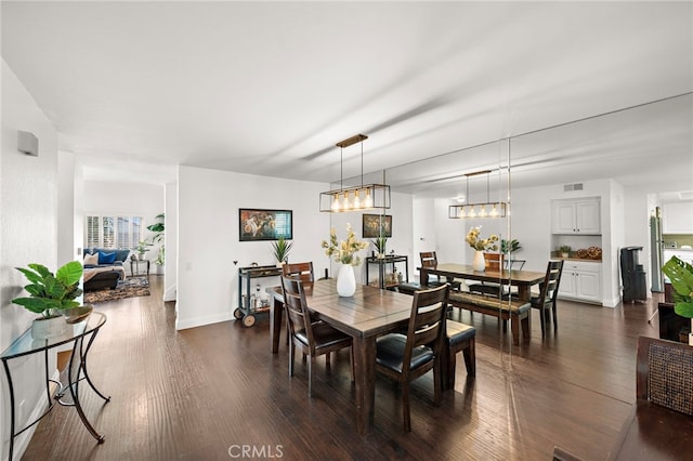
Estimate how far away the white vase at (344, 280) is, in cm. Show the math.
Edge pixels: (346, 264), (346, 297)
True span: about 35.7 cm
Span in the image = 297 - 264 = 33 px
Focal length: about 280 px
Depth = focal length * true span / span in the image = 280 * 35.7 / 33 = 302.9 cm
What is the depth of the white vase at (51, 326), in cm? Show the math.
Edge pixels: (31, 329), (66, 326)
True span: about 23.7 cm
Span in the image = sqrt((66 - 31)^2 + (329 - 326)^2) = 35 px
Depth = focal length * true span / span in the image = 280 * 23.7 / 35 = 189.6 cm
